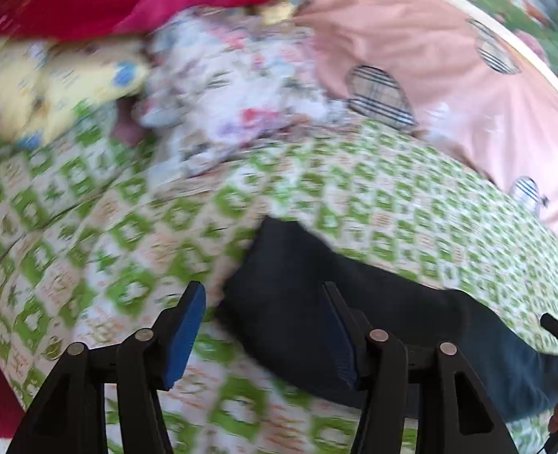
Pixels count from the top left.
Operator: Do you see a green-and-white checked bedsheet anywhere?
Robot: yes
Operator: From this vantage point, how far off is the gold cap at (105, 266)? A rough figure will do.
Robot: I can't see the gold cap here.
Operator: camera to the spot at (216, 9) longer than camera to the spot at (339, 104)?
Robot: no
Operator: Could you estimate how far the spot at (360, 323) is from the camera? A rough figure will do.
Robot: roughly 0.08 metres
